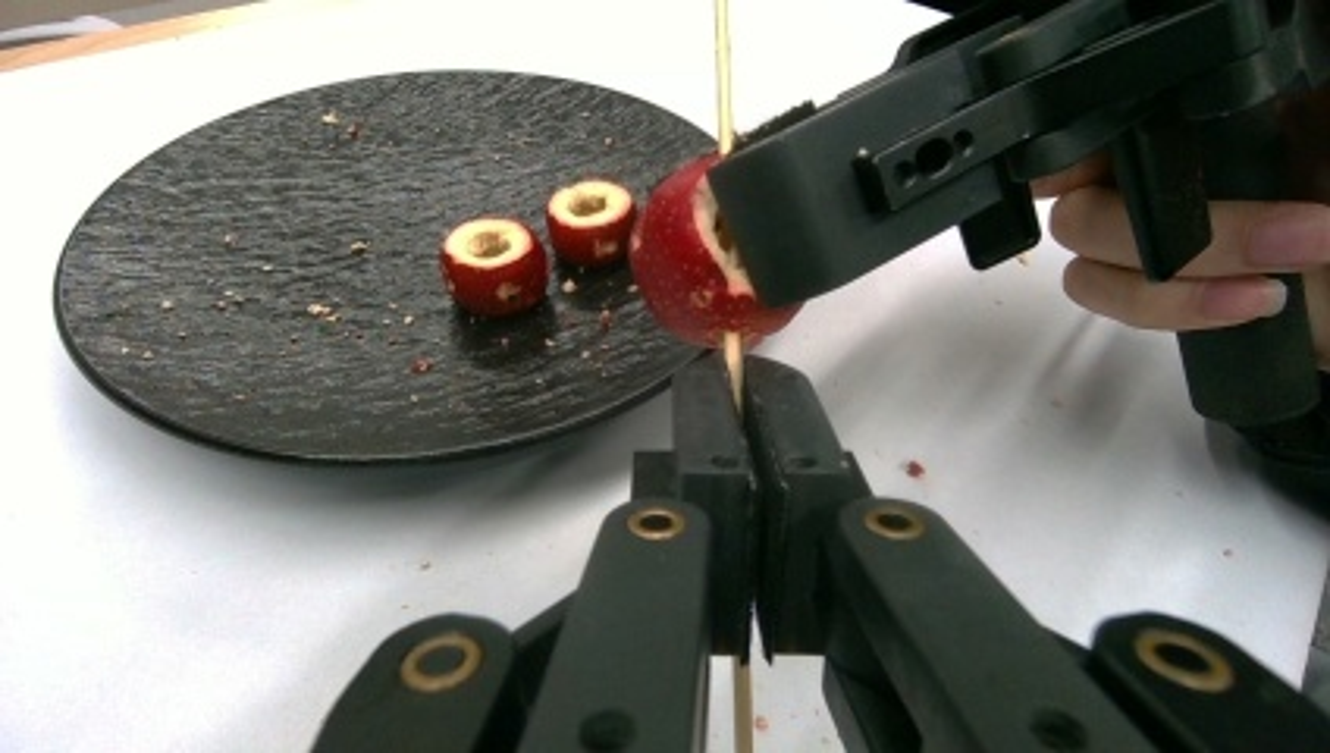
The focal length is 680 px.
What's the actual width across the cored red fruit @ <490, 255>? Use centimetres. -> 3.0 cm
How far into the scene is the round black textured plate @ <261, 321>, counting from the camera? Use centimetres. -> 19.1 cm
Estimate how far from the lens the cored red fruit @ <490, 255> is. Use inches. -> 7.9 in
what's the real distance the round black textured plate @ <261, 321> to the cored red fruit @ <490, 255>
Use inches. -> 2.6 in
